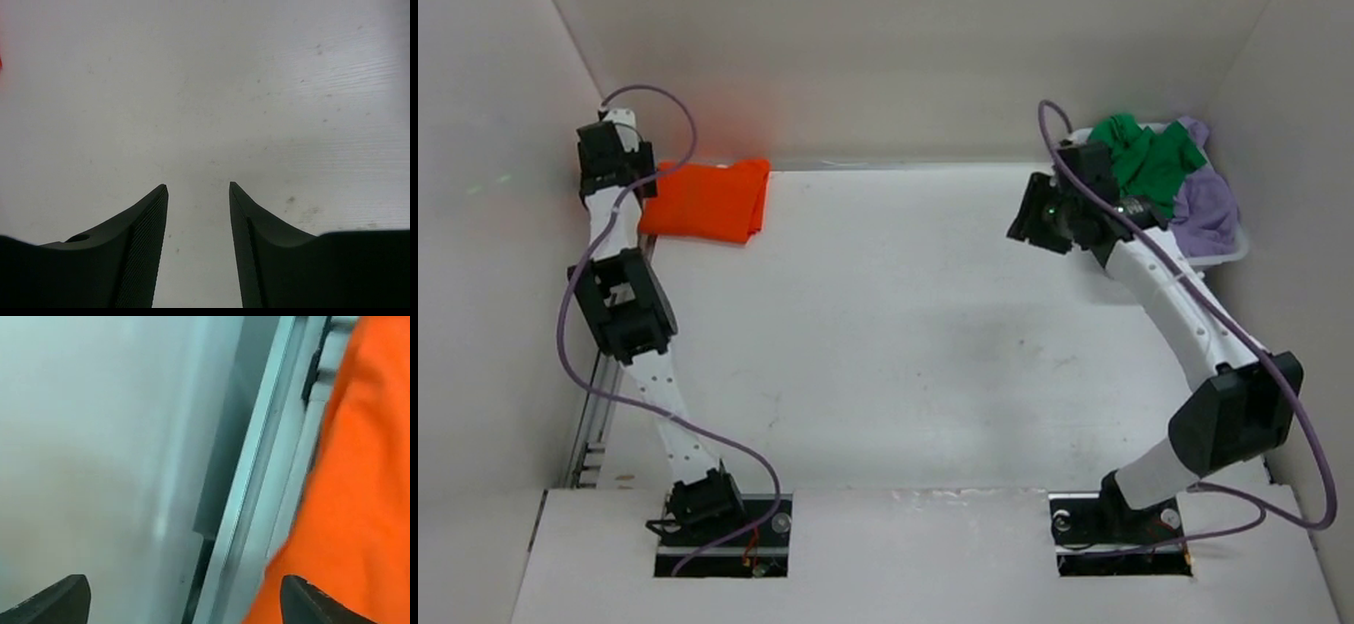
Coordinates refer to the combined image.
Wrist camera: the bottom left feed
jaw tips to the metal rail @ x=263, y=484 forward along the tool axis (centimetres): 10.6
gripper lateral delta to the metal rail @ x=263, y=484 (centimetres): 4.3 to the right
